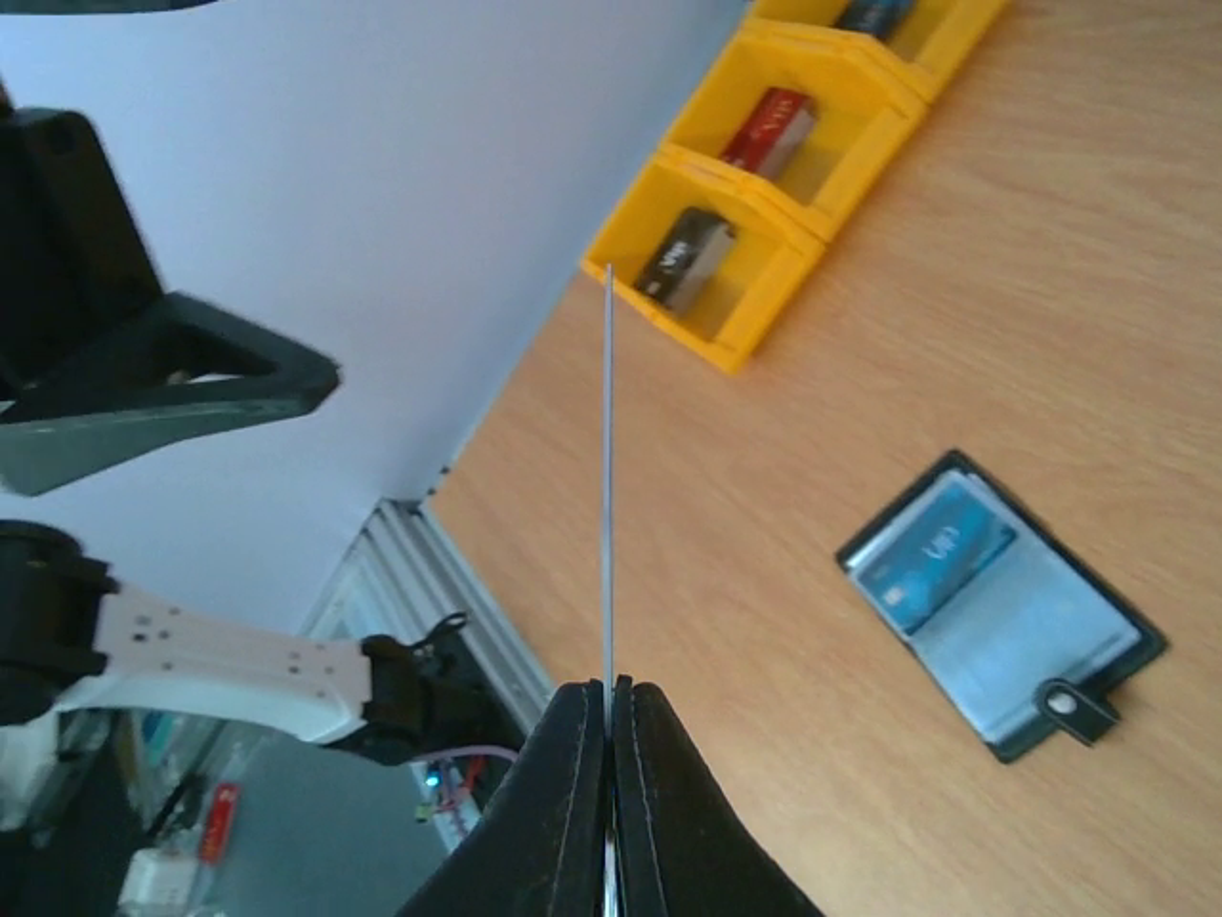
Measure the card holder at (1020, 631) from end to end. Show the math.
Physical size: about 16.9 cm
Endpoints: (899, 497), (1108, 728)
Size in pixels = sqrt((1108 - 899)^2 + (728 - 497)^2) = 312 px
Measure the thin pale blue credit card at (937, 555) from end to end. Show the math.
Physical size: about 8.6 cm
Endpoints: (883, 608), (987, 507)
Size in pixels = sqrt((987 - 883)^2 + (608 - 507)^2) = 145 px
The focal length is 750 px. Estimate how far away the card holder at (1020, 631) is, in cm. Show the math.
Distance from the camera = focal length * physical size / size in pixels = 750 * 16.9 / 312 = 40.6 cm
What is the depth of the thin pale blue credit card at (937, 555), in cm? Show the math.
Distance from the camera = focal length * physical size / size in pixels = 750 * 8.6 / 145 = 44.5 cm
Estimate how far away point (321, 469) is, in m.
0.830
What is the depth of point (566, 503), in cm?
69.1
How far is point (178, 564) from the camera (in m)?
0.792
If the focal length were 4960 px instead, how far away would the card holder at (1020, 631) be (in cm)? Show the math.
Distance from the camera = focal length * physical size / size in pixels = 4960 * 16.9 / 312 = 268.7 cm
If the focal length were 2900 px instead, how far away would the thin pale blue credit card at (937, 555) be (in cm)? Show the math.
Distance from the camera = focal length * physical size / size in pixels = 2900 * 8.6 / 145 = 172.0 cm
